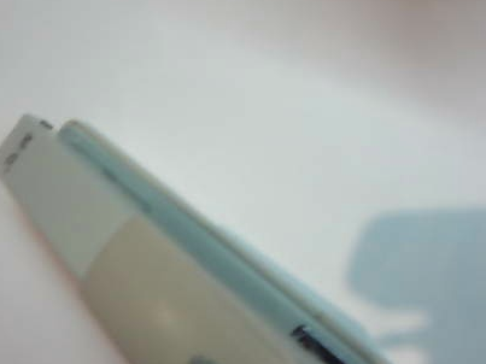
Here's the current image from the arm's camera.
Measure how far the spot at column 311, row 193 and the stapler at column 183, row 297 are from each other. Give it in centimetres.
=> 6.7
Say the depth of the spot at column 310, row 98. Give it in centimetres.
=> 18.4
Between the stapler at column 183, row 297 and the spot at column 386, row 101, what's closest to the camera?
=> stapler at column 183, row 297
